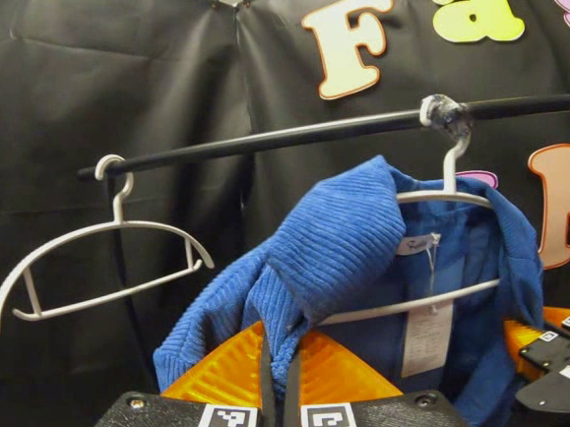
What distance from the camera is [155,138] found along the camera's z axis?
63.0 centimetres

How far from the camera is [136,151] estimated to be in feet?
1.945

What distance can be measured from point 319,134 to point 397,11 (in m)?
0.653

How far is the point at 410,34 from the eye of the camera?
0.594 meters

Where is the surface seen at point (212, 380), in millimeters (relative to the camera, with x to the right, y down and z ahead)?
(-24, 67, 93)

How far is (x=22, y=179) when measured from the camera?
15.51 inches

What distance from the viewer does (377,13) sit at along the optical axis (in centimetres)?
62.3

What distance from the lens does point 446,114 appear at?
0.218 meters

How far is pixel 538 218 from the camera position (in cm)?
49.3

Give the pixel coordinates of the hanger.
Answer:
(449, 198)

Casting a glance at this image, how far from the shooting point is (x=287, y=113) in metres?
0.810

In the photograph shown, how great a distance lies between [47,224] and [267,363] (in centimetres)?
51.5

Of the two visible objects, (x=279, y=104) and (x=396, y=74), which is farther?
(x=279, y=104)

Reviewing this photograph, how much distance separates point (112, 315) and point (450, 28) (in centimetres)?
101.8

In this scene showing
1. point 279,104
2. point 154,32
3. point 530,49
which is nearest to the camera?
point 530,49

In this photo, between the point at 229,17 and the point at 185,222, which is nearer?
the point at 185,222

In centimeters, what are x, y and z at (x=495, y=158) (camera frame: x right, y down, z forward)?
(43.4, -11.2, 53.2)

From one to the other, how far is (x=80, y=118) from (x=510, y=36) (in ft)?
3.079
